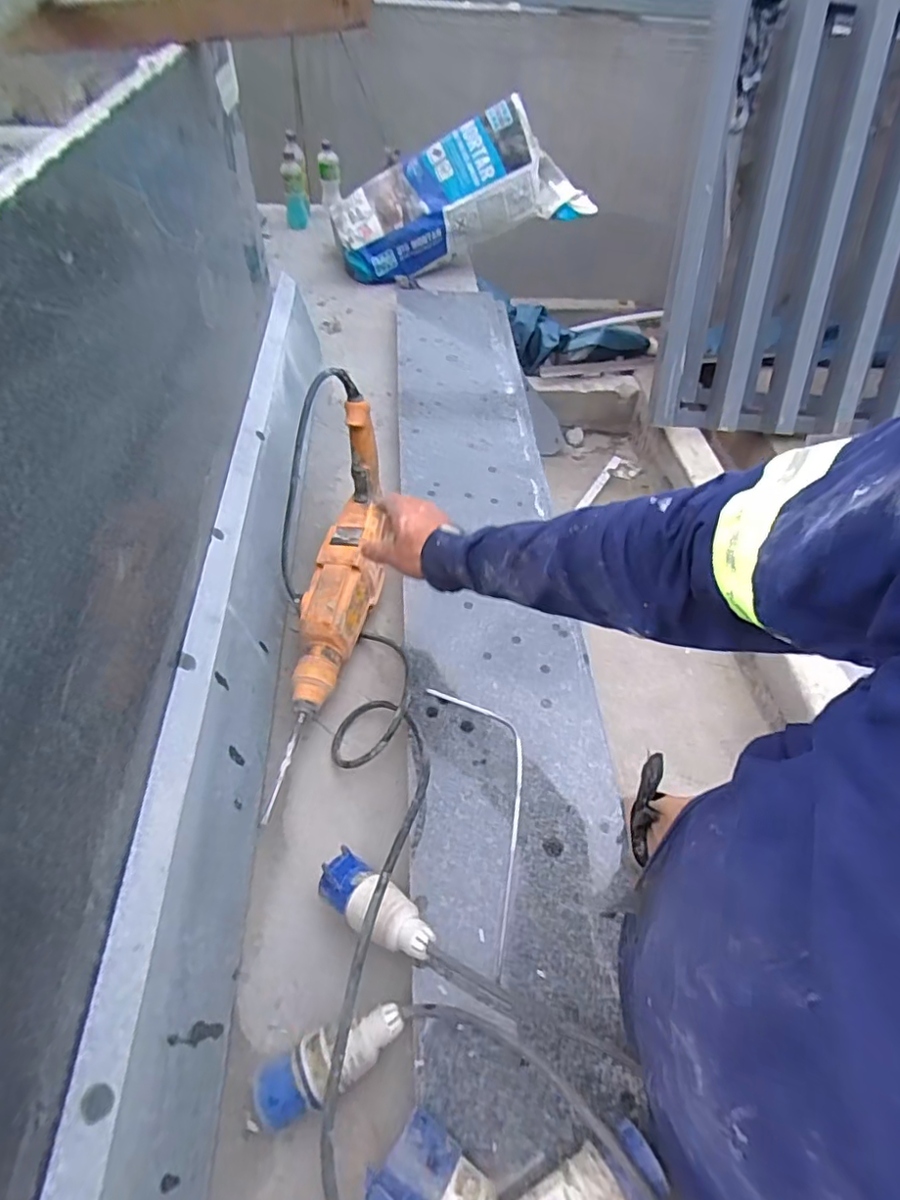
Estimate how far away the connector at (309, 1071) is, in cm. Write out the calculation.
Endpoints: (247, 1121), (402, 1012)
True size ≈ 15.1 cm
Size in the image = √((402 - 247)² + (1121 - 1012)²) = 189 px
Focal length ≈ 580 px
Distance from the camera = focal length × true size / size in the image = 580 × 15.1 / 189 = 46.3 cm
